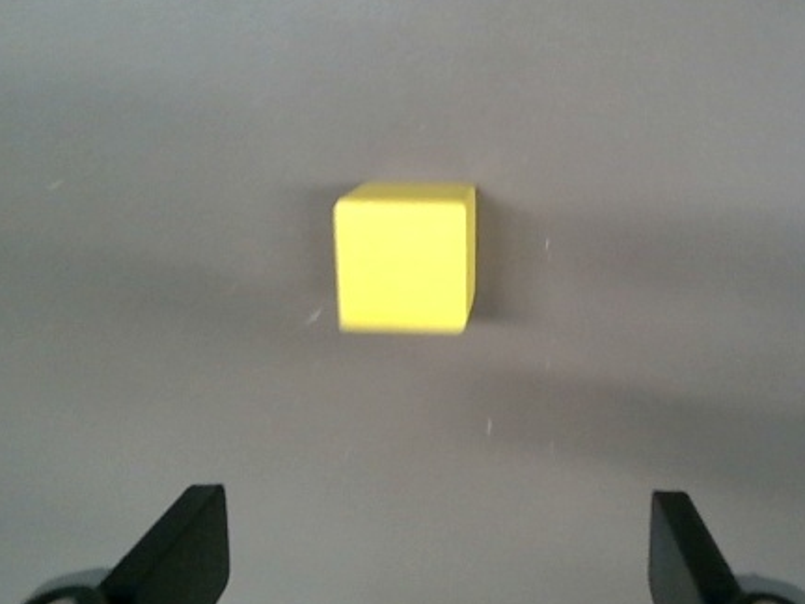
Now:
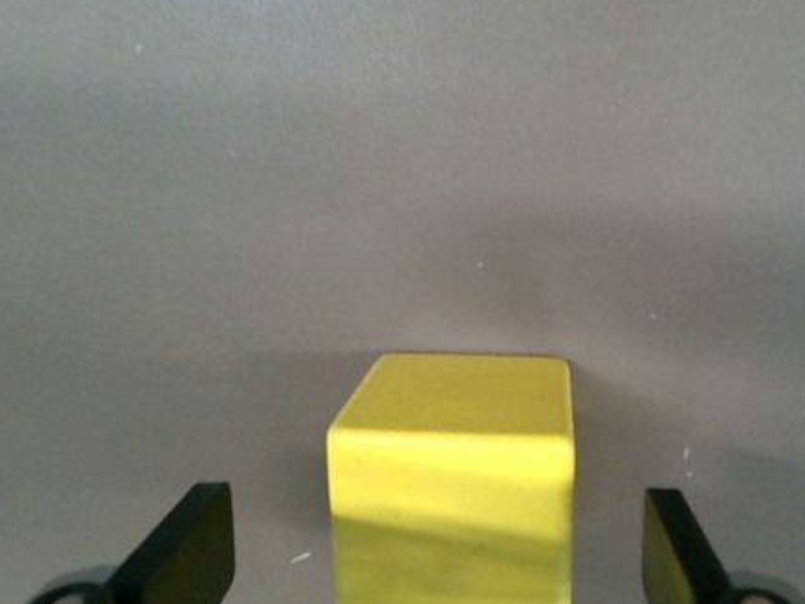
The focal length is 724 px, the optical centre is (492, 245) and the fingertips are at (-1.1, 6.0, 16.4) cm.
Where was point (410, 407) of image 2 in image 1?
[382, 196]
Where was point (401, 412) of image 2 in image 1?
[377, 193]
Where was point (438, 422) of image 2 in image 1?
[398, 199]
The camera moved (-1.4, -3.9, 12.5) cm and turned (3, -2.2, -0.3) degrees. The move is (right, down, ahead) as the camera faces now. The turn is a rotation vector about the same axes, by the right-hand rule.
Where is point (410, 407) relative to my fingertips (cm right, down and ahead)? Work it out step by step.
Same point in image 1: (382, 196)
Lens distortion: small
With the camera's turn undone = (382, 196) rotated by (-3, 2.2, 0.3) degrees = (411, 234)
Parallax in y = 234 - 407 = -173 px
Pixels from centre = 234 - 245 = -11 px
Depth = (focal length * move down - pixels from centre * move ahead) / parallax = (724 * (-3.9) - (-11) * 12.5) / (-173) = (-2823.6 - (-137.5)) / (-173) = -2686.1 / (-173) = 15.5 cm
Right of the camera = (x - centre x) * depth / focal length = (410 - 492) * 15.5 / 724 = -1.8 cm
Down from the camera = (y - centre y) * depth / focal length = (407 - 245) * 15.5 / 724 = 3.5 cm
From the fingertips = (right, down, depth) - fingertips = (-1.8, 3.5, 15.5) - (-1.1, 6.0, 16.4) = (-0.7, -2.5, -0.9) cm
Would the fingertips close on that exact spot? no
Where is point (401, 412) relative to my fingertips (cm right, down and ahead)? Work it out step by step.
Same point in image 1: (377, 193)
Lens distortion: small
With the camera's turn undone = (377, 193) rotated by (-3, 2.2, 0.3) degrees = (406, 231)
Parallax in y = 231 - 412 = -181 px
Pixels from centre = 231 - 245 = -14 px
Depth = (focal length * move down - pixels from centre * move ahead) / parallax = (724 * (-3.9) - (-14) * 12.5) / (-181) = (-2823.6 - (-175)) / (-181) = -2648.6 / (-181) = 14.6 cm
Right of the camera = (x - centre x) * depth / focal length = (401 - 492) * 14.6 / 724 = -1.8 cm
Down from the camera = (y - centre y) * depth / focal length = (412 - 245) * 14.6 / 724 = 3.4 cm
From the fingertips = (right, down, depth) - fingertips = (-1.8, 3.4, 14.6) - (-1.1, 6.0, 16.4) = (-0.7, -2.6, -1.8) cm
Would the fingertips close on that exact spot? no
